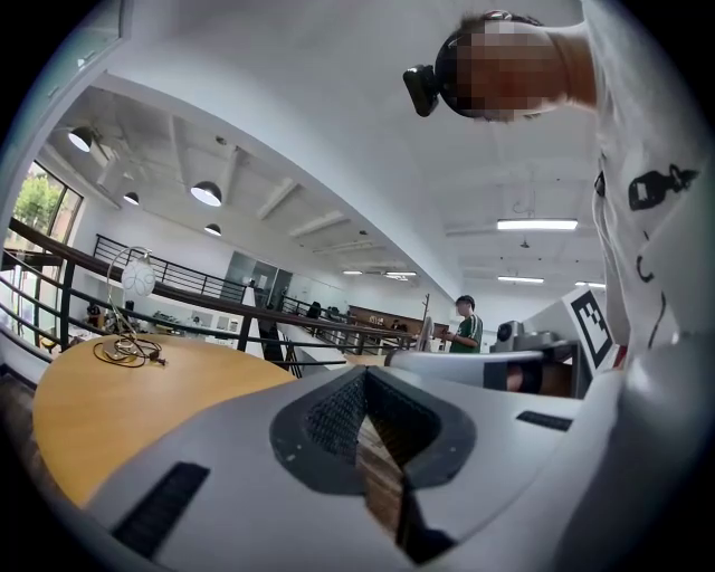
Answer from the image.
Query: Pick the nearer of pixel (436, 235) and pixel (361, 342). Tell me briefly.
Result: Weighing pixel (436, 235) against pixel (361, 342) for camera distance, the nearer is pixel (361, 342).
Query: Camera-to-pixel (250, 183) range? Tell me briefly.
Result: The camera sees pixel (250, 183) at a depth of 3.52 meters.
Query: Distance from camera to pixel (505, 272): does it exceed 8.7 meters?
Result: no
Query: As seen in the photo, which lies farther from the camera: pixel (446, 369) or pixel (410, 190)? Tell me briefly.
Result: Of pixel (446, 369) and pixel (410, 190), the camera is farther from pixel (410, 190).
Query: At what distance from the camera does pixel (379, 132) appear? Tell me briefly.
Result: In camera coordinates, pixel (379, 132) has a depth of 1.77 meters.
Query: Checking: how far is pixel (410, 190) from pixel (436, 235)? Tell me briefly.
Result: Going straight from pixel (410, 190) to pixel (436, 235) covers 1.26 meters.
